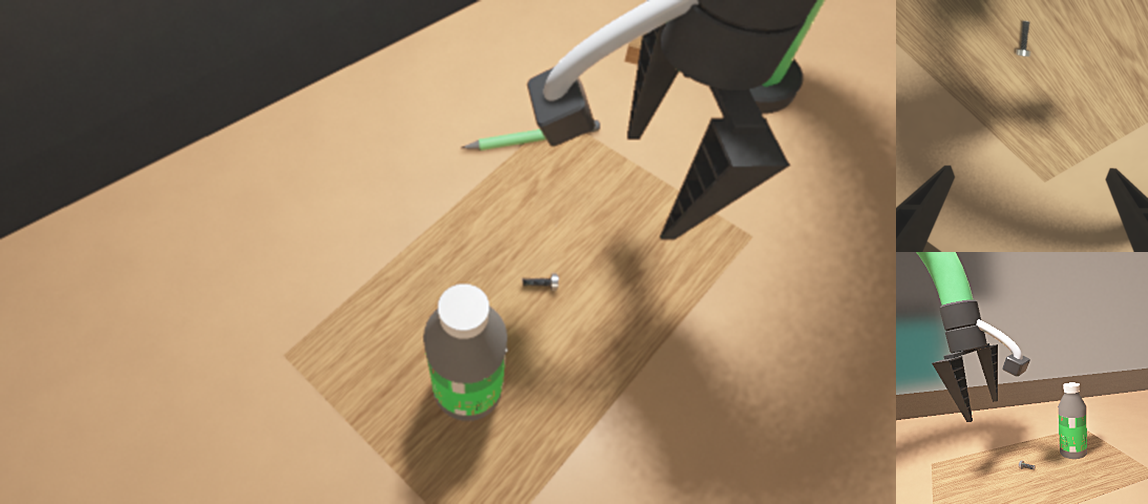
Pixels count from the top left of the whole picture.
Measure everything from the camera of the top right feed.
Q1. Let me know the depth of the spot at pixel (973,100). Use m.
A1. Roughly 0.203m

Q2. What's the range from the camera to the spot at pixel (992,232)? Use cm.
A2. Roughly 32.4cm

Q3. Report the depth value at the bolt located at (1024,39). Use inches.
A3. Roughly 6.2in

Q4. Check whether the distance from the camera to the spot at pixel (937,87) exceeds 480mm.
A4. No

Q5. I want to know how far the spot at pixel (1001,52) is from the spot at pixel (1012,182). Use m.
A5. Roughly 0.189m

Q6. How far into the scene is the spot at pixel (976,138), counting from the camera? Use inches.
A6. Roughly 9.0in

